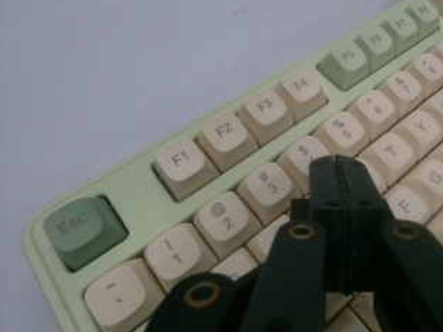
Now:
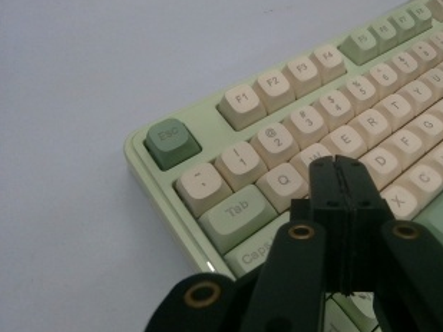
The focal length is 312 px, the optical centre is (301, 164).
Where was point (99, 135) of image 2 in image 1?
[19, 195]
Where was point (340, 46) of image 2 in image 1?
[320, 65]
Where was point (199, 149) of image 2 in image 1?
[126, 233]
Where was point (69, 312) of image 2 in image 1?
out of view
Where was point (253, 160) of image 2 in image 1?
[192, 255]
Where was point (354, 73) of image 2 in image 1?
[337, 104]
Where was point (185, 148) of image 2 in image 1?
[101, 239]
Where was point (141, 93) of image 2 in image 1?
[76, 133]
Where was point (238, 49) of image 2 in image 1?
[200, 65]
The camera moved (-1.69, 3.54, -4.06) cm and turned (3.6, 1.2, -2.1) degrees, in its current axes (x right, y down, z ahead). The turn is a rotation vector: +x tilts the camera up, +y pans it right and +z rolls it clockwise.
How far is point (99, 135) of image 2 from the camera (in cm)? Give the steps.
In image 1: (19, 195)
Lens distortion: small
Without the rotation = (19, 195) rotated by (-3.6, -1.2, 2.1) degrees = (3, 205)
Parallax in x = 3 − 99 = -96 px
Pixels from centre = 3 − 301 = -298 px
Depth = (focal length × move right − pixels from centre × move ahead) / parallax = (312 × (-1.69) − (-298) × (-4.06)) / (-96) = (-527.28 − 1209.88) / (-96) = -1737.16 / (-96) = 18.1 cm
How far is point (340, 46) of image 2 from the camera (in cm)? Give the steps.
In image 1: (320, 65)
Lens distortion: small
Without the rotation = (320, 65) rotated by (-3.6, -1.2, 2.1) degrees = (316, 87)
Parallax in y = 87 − 46 = 41 px
Pixels from centre = 87 − 164 = -77 px
Depth = (focal length × move down − pixels from centre × move ahead) / parallax = (312 × 3.54 − (-77) × (-4.06)) / 41 = (1104.48 − 312.62) / 41 = 791.86 / 41 = 19.3 cm
